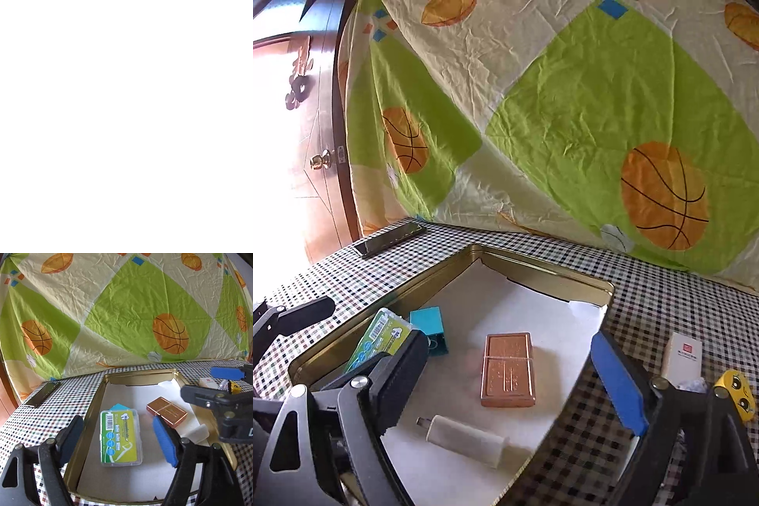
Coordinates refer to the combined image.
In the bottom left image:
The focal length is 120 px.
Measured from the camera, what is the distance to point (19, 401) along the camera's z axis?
416 millimetres

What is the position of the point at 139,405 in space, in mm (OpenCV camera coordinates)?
(28, 56, 251)

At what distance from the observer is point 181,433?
0.17 m

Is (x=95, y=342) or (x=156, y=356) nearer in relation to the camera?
(x=95, y=342)

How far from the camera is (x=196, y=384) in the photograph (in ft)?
1.03

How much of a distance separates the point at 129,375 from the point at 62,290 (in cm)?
37.6

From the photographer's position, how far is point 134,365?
476mm

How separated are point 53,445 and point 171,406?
0.20 metres

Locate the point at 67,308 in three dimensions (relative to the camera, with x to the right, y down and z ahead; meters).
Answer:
(-0.199, -0.252, 0.324)

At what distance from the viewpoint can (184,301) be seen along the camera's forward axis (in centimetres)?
34.5

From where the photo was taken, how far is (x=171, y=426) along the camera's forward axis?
0.18m

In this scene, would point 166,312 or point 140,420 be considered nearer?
point 140,420

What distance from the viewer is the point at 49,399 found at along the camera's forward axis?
0.32 meters

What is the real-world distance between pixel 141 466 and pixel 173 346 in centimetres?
40.8

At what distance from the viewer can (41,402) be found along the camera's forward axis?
300 mm

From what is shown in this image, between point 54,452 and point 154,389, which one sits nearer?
point 54,452

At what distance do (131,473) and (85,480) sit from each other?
62 mm
